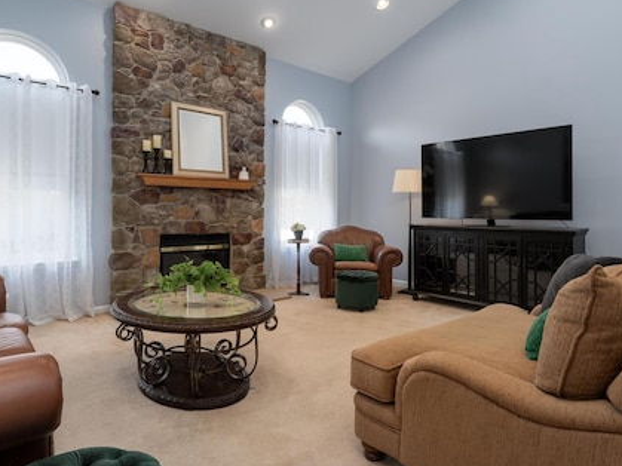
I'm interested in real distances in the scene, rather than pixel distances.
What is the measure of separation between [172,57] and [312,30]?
1.70m

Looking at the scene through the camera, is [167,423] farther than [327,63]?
No

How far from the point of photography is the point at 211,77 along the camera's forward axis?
5205 mm

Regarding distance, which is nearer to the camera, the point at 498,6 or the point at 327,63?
the point at 498,6

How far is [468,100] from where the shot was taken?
538 centimetres

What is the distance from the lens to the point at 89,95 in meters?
4.33

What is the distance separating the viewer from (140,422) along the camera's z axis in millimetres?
2174

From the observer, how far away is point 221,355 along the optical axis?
114 inches

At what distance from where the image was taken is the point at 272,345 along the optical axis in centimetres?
344

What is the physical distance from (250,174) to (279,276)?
1.46 meters

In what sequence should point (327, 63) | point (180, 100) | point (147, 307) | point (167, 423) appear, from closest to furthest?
point (167, 423) → point (147, 307) → point (180, 100) → point (327, 63)

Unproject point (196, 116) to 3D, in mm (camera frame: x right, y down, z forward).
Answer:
(-1306, -1311, 5052)

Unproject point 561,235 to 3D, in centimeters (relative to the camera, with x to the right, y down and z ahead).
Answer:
(230, 3, 406)

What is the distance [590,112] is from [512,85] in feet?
2.92

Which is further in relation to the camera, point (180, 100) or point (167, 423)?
point (180, 100)

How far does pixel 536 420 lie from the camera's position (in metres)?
1.28

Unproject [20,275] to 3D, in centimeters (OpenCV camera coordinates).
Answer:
(-266, 39, 393)

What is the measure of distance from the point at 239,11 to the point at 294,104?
1.56 meters

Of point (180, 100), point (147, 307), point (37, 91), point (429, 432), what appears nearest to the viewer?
point (429, 432)

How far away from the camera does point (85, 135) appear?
4278mm

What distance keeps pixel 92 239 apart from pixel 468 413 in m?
4.10

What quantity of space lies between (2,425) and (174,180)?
3860 mm

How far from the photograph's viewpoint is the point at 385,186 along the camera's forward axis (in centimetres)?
637
